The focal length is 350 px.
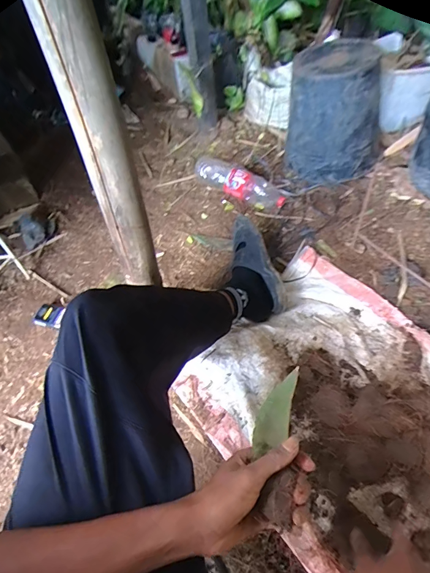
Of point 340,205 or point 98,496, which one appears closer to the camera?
point 98,496

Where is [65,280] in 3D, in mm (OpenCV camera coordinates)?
(-426, -17, 1006)

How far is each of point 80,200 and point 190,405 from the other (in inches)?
33.10

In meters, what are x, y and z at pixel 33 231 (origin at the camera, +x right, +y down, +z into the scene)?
(-0.546, -0.167, 1.063)

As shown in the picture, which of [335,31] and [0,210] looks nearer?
[0,210]

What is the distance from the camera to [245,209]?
1152mm

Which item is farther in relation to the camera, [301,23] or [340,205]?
[301,23]

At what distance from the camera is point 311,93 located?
3.304 ft

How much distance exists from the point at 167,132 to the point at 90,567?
4.831 ft

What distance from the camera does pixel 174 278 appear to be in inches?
38.75

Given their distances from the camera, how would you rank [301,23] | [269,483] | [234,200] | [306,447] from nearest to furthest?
[269,483] < [306,447] < [234,200] < [301,23]

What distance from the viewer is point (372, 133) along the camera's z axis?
1.090m

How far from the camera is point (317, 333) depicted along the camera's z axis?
81.5cm

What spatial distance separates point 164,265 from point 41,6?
71.8cm

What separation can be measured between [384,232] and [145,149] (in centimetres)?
95.5

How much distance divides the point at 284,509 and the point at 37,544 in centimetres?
22.3

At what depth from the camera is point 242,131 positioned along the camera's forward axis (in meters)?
1.434

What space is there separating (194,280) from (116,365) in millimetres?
563

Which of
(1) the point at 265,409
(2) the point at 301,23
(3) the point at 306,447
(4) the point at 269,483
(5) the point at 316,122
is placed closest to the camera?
(4) the point at 269,483

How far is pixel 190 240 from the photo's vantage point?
108.1 centimetres

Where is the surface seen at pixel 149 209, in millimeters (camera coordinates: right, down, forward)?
(-220, -259, 1191)

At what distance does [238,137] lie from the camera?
4.670 feet

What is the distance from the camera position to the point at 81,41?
0.361m
